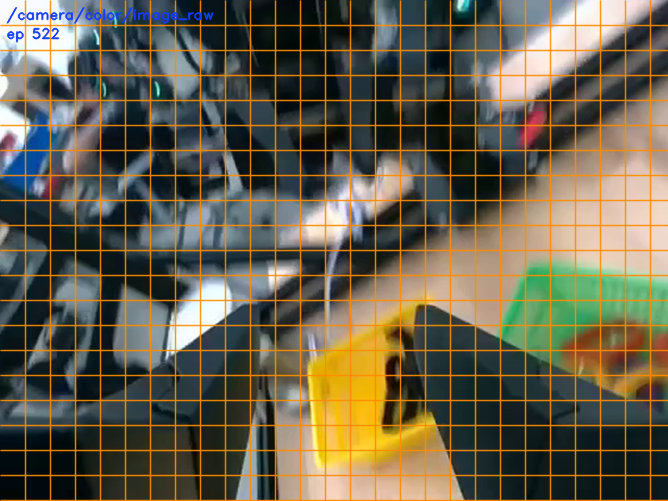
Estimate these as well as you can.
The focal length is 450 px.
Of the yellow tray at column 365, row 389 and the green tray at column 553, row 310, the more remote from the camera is the yellow tray.
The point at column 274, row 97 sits 0.238 m from the camera.
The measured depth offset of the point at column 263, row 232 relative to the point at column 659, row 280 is 2.183 m.
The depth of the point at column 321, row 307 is 0.581 m.
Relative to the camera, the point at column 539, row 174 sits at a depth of 0.472 m.
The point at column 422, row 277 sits 0.508 m from the camera.
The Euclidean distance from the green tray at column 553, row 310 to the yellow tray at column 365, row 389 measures 0.196 m.
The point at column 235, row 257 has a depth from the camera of 0.516 m.
